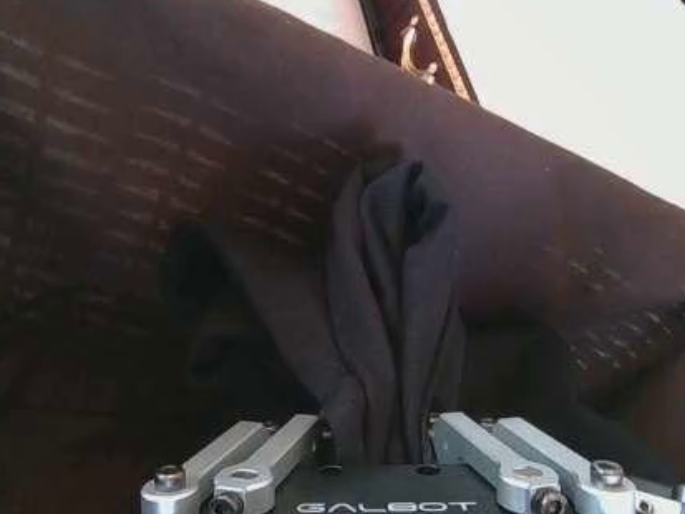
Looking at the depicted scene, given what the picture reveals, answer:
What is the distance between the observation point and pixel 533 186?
10.11 inches

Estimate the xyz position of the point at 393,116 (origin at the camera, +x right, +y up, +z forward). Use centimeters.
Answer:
(1.7, 4.7, 21.9)

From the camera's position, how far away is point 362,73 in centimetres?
20.6

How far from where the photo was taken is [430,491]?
134 millimetres

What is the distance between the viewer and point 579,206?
0.884 ft

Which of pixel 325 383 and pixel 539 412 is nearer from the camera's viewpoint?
pixel 325 383

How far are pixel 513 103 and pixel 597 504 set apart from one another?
1.646 feet

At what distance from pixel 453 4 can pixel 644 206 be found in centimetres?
47.3

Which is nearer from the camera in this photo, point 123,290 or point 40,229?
point 40,229

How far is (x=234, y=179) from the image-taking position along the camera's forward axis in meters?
0.224

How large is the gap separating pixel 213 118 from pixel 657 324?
244mm

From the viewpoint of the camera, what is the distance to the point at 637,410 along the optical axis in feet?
1.138

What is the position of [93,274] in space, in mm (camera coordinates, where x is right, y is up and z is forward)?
(-96, -7, 250)

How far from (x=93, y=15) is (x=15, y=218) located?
0.080 metres

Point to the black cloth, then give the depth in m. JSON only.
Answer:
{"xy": [395, 269], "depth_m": 0.198}

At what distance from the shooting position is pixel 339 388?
176 millimetres

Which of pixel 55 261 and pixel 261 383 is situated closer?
pixel 261 383

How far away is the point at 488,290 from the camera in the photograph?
29.4 cm
